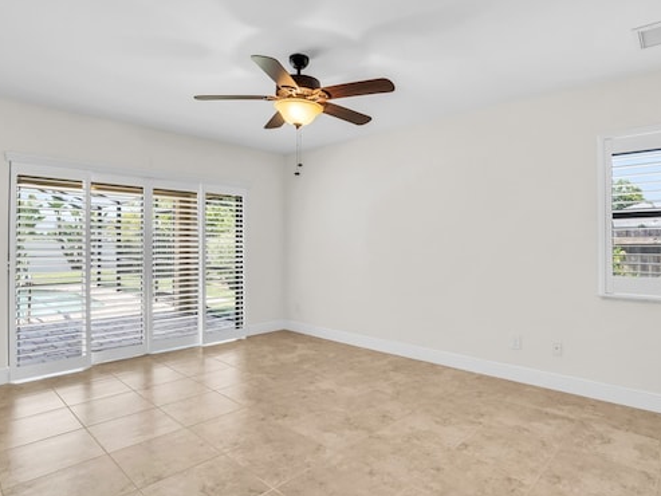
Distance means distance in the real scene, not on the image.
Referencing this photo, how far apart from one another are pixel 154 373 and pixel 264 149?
3255 mm

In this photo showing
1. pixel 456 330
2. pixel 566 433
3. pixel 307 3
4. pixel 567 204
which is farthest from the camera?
pixel 456 330

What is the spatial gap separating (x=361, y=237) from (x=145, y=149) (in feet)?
9.16

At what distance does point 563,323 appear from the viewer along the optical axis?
359 cm

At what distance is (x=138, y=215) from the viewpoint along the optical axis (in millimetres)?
4884

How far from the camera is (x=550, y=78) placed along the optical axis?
3.30 m

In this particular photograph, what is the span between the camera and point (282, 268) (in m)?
6.33

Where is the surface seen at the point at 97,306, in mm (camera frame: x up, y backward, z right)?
(-619, -4547, -2482)

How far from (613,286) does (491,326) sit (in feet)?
3.74

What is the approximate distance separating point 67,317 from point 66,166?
5.02ft

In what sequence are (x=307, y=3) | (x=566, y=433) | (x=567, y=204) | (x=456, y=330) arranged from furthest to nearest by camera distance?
(x=456, y=330), (x=567, y=204), (x=566, y=433), (x=307, y=3)

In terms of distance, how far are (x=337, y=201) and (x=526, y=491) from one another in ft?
13.3

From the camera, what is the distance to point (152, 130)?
4.97 metres

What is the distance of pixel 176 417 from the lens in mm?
3182

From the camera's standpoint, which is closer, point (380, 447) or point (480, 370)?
point (380, 447)

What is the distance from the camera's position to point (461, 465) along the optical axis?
2441 mm

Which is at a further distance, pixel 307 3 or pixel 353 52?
pixel 353 52

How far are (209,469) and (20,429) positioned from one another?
158 centimetres

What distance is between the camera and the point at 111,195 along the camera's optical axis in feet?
15.4

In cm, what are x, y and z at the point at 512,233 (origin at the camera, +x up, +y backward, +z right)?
(14, -390, 176)

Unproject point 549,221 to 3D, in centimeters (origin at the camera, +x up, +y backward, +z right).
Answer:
(24, -367, 199)

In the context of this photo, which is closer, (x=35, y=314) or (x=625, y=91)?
(x=625, y=91)

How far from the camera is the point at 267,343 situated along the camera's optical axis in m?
5.46
